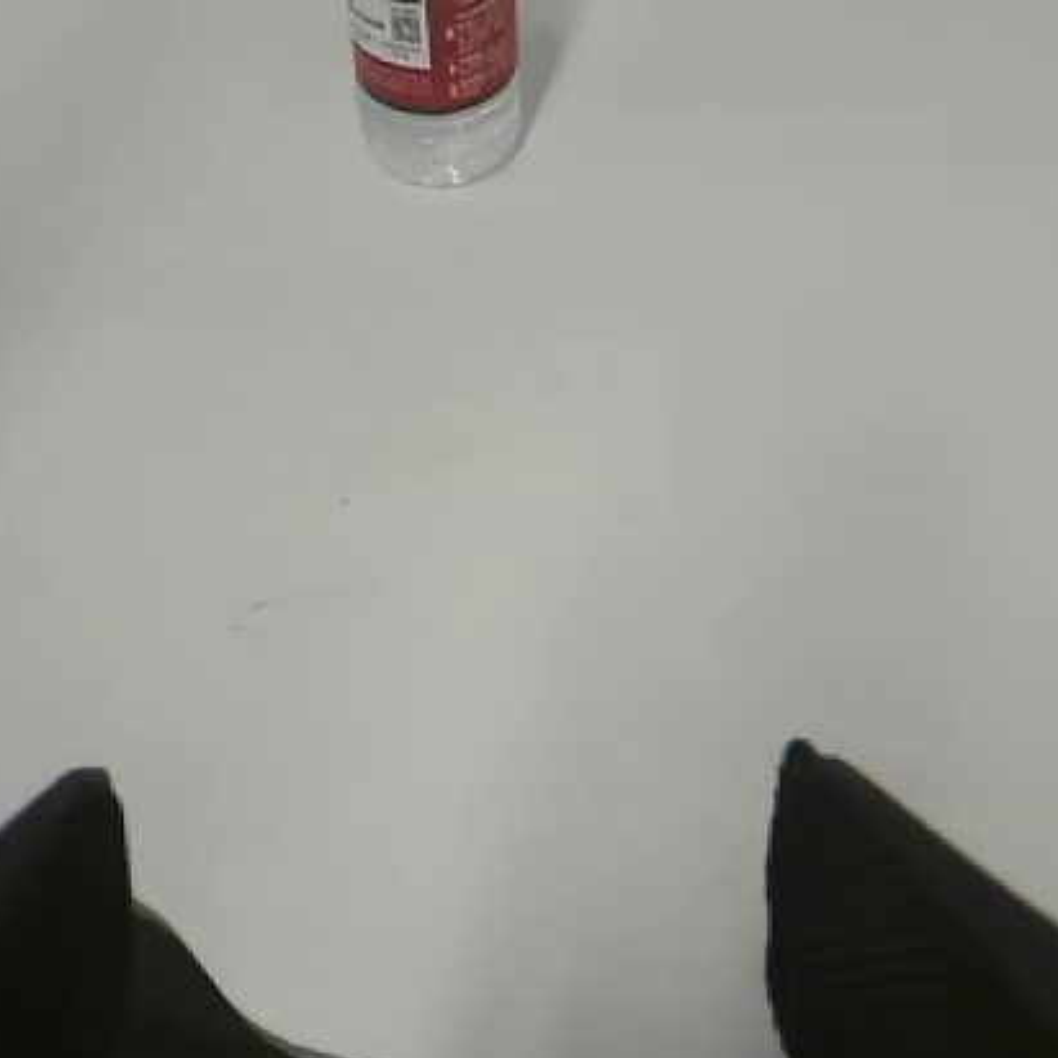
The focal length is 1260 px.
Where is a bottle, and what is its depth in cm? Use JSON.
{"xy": [438, 83], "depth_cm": 45.5}
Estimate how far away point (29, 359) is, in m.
0.457
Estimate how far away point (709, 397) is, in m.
0.433
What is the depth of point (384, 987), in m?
0.326
